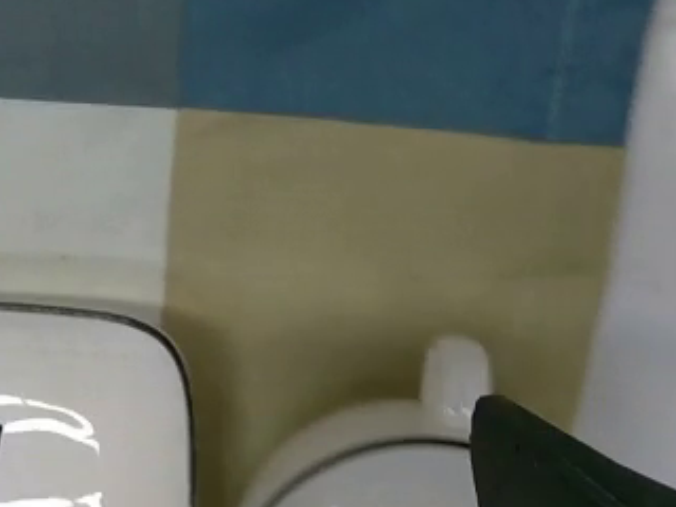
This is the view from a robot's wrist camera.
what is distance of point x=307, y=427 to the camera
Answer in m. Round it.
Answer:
0.25 m
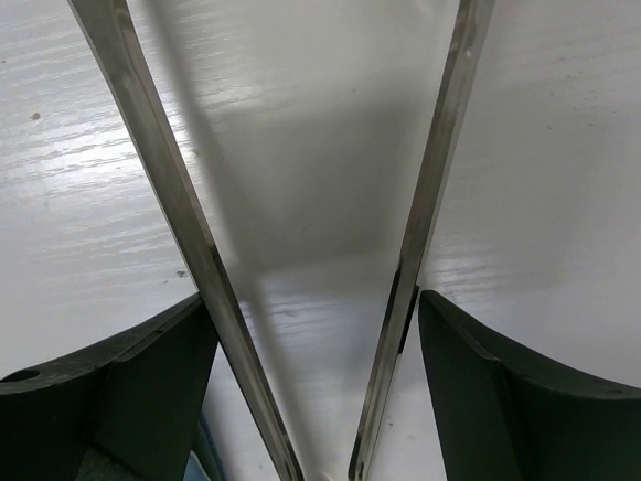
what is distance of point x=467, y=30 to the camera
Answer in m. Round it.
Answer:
0.12 m
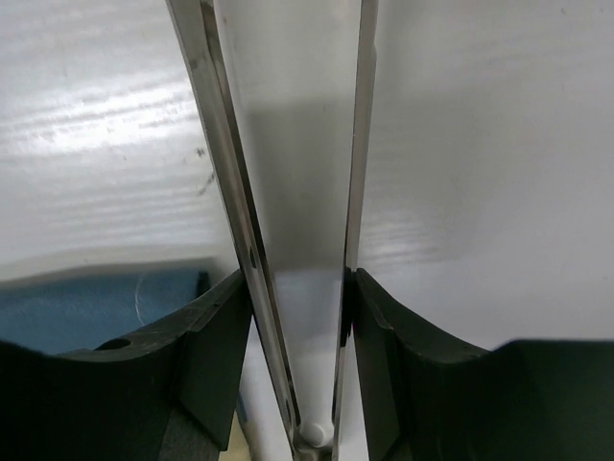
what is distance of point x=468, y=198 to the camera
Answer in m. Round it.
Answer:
0.14 m
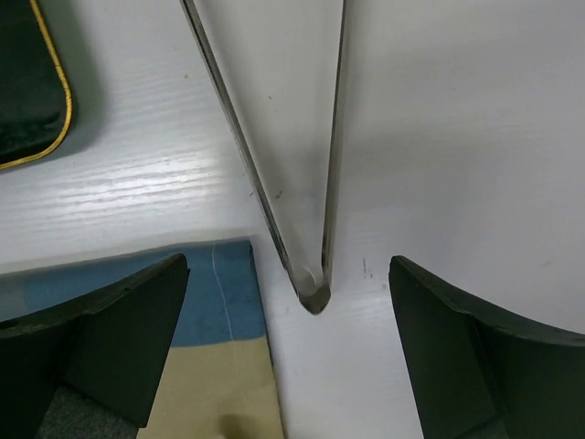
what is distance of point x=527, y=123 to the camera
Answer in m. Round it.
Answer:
0.22 m
